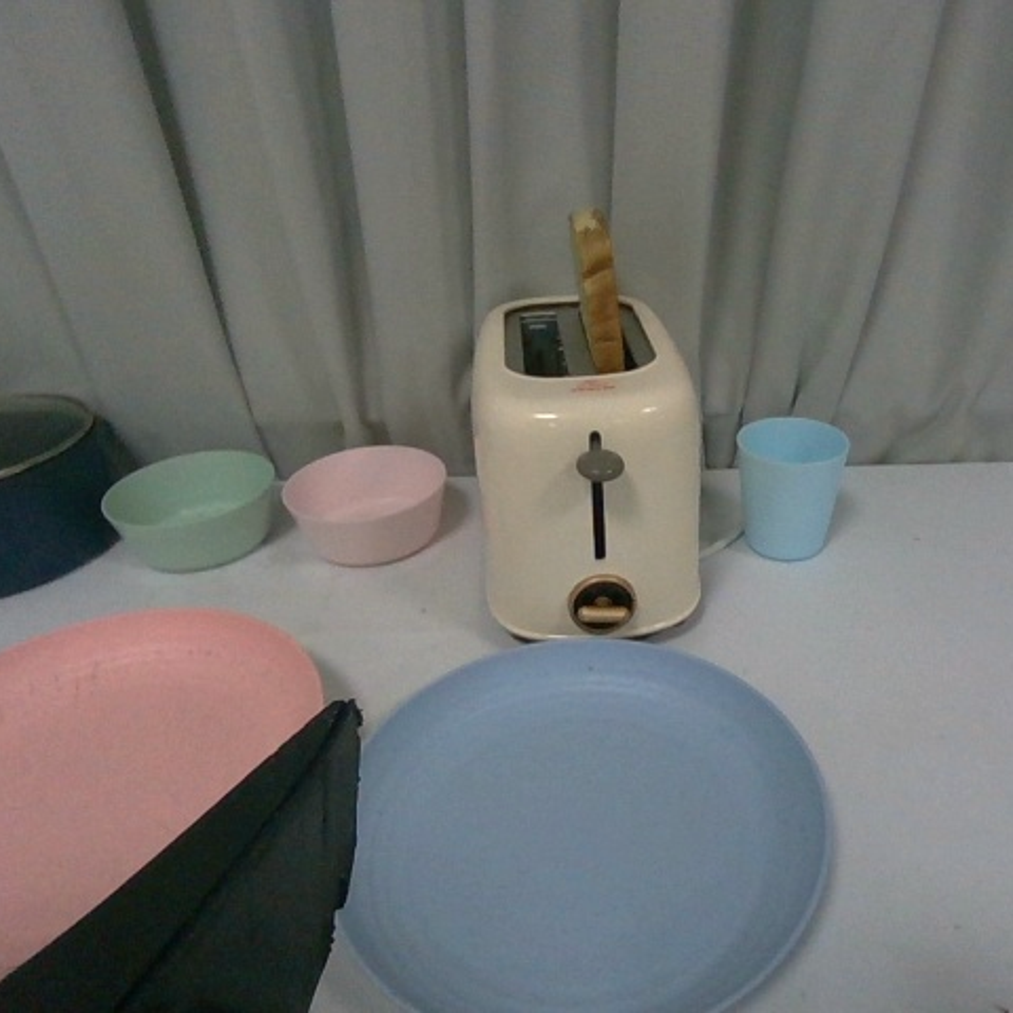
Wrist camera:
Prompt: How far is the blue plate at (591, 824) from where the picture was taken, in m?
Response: 0.403 m

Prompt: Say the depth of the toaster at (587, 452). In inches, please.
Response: 17.5 in

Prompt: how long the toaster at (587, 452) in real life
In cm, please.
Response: 19.9 cm

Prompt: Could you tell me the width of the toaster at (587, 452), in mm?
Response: 126 mm

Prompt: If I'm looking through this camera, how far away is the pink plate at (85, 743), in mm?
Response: 460 mm

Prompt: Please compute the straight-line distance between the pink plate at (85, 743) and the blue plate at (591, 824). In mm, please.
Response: 287 mm

